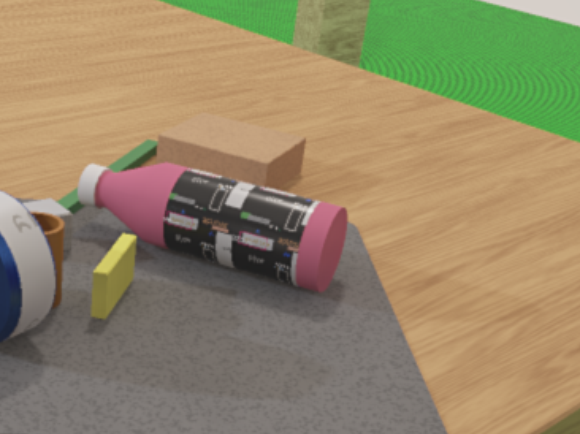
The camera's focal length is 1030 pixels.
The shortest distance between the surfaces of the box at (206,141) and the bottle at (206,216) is 4 inches.
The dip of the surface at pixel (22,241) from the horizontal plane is 49°.
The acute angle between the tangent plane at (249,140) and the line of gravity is 90°.
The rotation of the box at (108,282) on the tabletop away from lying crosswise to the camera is 81°.
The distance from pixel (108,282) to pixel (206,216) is 4 inches.
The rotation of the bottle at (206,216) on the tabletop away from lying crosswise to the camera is 20°.
